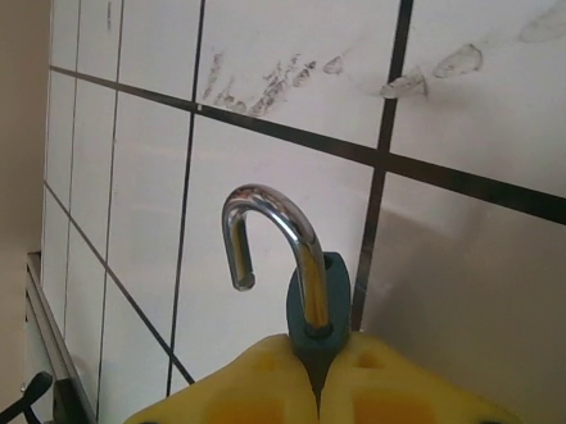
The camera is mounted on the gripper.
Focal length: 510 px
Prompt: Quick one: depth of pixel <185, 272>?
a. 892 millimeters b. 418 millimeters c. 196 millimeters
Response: c

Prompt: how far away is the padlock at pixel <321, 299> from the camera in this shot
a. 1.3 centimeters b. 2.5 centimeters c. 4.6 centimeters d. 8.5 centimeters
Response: d

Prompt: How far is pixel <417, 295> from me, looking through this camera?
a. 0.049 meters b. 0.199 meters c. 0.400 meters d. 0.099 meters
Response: d

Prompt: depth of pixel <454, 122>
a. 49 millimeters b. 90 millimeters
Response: b

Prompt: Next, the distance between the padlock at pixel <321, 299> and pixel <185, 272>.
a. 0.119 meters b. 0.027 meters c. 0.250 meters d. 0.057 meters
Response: a

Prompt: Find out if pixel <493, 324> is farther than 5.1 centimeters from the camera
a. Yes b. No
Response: a

